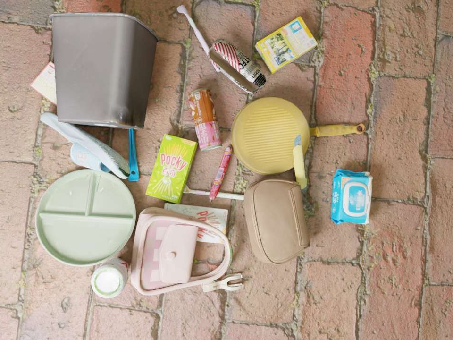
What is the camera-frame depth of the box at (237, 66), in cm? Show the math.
Edge pixels: (210, 47), (263, 86)
Real size across the line of sight ≈ 16.6 cm
Size in pixels = √((263 − 210)² + (86 − 47)²) = 66 px
Focal length ≈ 430 px
Depth = focal length × real size ÷ size in pixels = 430 × 16.6 ÷ 66 = 108.2 cm
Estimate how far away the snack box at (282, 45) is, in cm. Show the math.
Edge pixels: (262, 59), (309, 29)
Real size across the line of sight ≈ 14.3 cm
Size in pixels = √((309 − 262)² + (59 − 29)²) = 56 px
Depth = focal length × real size ÷ size in pixels = 430 × 14.3 ÷ 56 = 109.8 cm
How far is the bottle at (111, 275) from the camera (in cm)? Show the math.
Edge pixels: (112, 258), (112, 297)
Real size across the line of sight ≈ 8.7 cm
Size in pixels = 297 − 258 = 39 px
Depth = focal length × real size ÷ size in pixels = 430 × 8.7 ÷ 39 = 95.9 cm
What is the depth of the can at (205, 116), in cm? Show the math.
Edge pixels: (197, 89), (212, 149)
Real size across the line of sight ≈ 15.2 cm
Size in pixels = √((212 − 197)² + (149 − 89)²) = 62 px
Depth = focal length × real size ÷ size in pixels = 430 × 15.2 ÷ 62 = 105.4 cm
